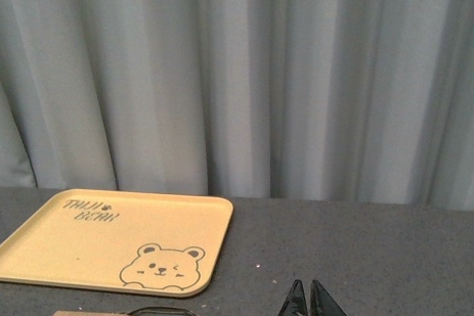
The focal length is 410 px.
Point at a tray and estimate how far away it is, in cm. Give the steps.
Location: (112, 240)
Edge pixels: (17, 230), (219, 249)
Span in pixels = sqrt((219 - 17)^2 + (249 - 230)^2) = 203 px
Physical span ≈ 30.8 cm
Distance from the camera = focal length * physical span / span in pixels = 410 * 30.8 / 203 = 62.2 cm
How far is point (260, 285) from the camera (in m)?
0.515
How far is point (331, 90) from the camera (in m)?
0.613
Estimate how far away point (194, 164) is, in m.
0.689
